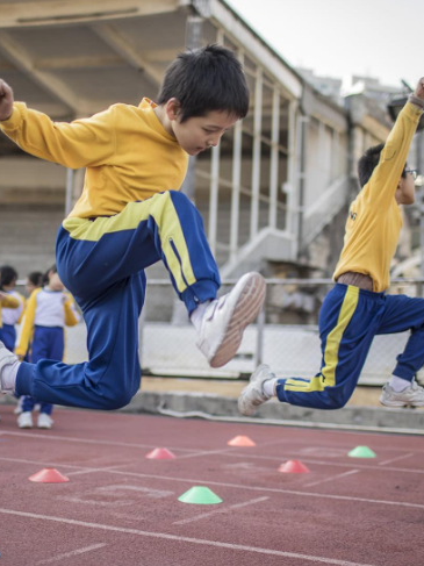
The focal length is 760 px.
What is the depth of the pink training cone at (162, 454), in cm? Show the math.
Edge pixels: (145, 456), (175, 456)
Physical size: about 25.2 cm
Size in pixels = 175 - 145 = 30 px
Distance from the camera = focal length * physical size / size in pixels = 760 * 25.2 / 30 = 638.4 cm
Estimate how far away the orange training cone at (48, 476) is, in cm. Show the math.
Edge pixels: (28, 478), (69, 478)
Physical size: about 26.4 cm
Size in pixels = 69 - 28 = 41 px
Distance from the camera = focal length * physical size / size in pixels = 760 * 26.4 / 41 = 489.4 cm
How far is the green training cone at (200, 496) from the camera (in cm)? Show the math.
Edge pixels: (177, 498), (223, 500)
Physical size: about 26.5 cm
Size in pixels = sqrt((223 - 177)^2 + (500 - 498)^2) = 46 px
Distance from the camera = focal length * physical size / size in pixels = 760 * 26.5 / 46 = 437.8 cm
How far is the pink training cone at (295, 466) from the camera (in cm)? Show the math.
Edge pixels: (278, 469), (308, 469)
Physical size: about 23.5 cm
Size in pixels = 308 - 278 = 30 px
Distance from the camera = focal length * physical size / size in pixels = 760 * 23.5 / 30 = 595.3 cm
